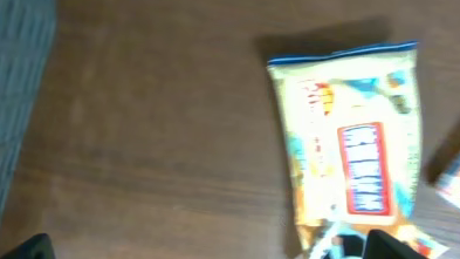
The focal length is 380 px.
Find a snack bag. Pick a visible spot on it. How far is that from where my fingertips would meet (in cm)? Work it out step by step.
Where the fingertips would meet: at (209, 254), depth ≈ 9.5 cm
Snack bag: at (347, 95), depth ≈ 34.7 cm
Forward = object depth - fingertip depth = 34.7 - 9.5 = 25.2 cm
Right of the fingertips ≈ 12.3 cm
Down from the fingertips ≈ -5.6 cm
Straight-line distance = √(forward² + right² + down²) = √(25.2² + 12.3² + (-5.6)²) = 28.6 cm
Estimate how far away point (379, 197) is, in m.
0.340
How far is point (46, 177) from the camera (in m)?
0.370
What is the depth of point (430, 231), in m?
0.402
